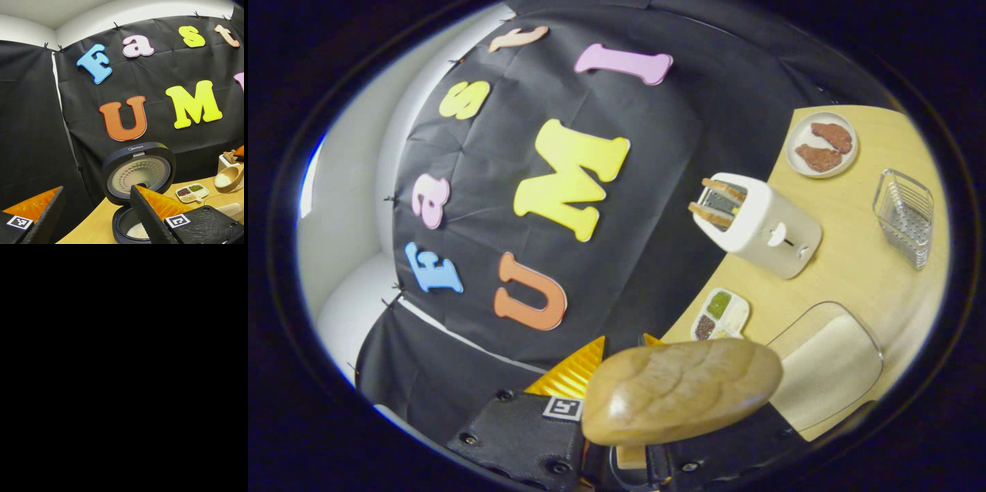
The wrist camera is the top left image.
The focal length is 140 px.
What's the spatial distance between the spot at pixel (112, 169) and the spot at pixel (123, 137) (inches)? 21.6 in
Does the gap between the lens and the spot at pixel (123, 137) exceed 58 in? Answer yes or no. No
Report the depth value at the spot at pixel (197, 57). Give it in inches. 28.5 in
